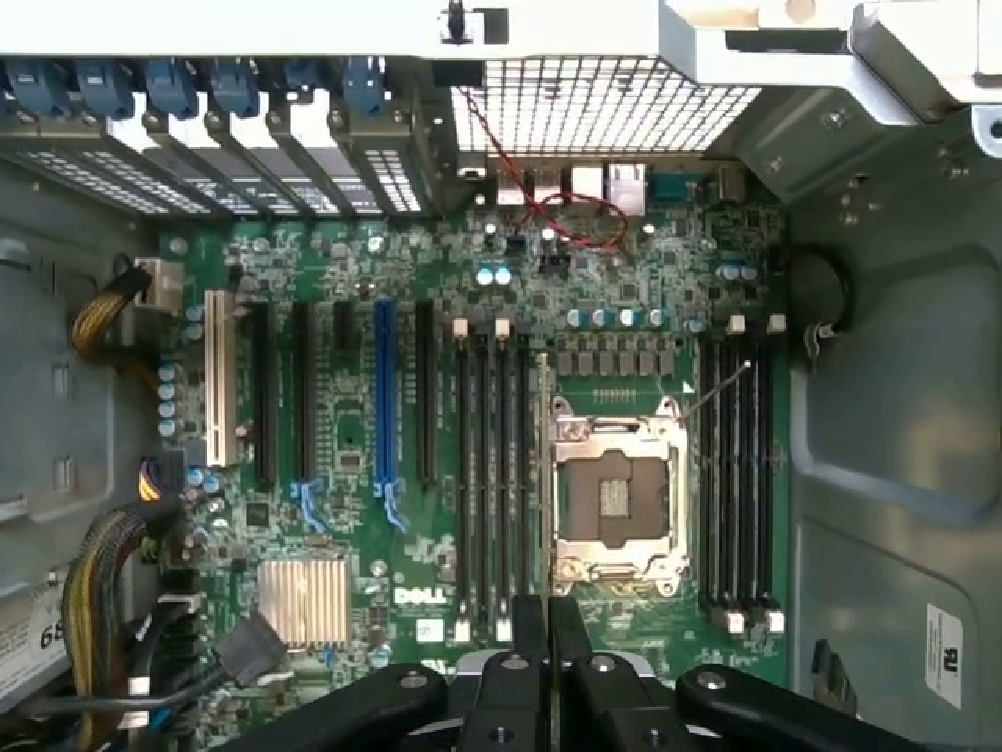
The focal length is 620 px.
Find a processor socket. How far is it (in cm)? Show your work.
Position in the image: (620, 469)
Edges: (619, 417), (619, 580)
Span in the image = 580 − 417 = 163 px
Physical span ≈ 8.4 cm
Distance = focal length × physical span ÷ span in the image = 620 × 8.4 ÷ 163 = 32.0 cm
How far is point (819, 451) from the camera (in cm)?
30.0
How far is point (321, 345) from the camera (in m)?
0.316
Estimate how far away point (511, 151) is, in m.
0.279
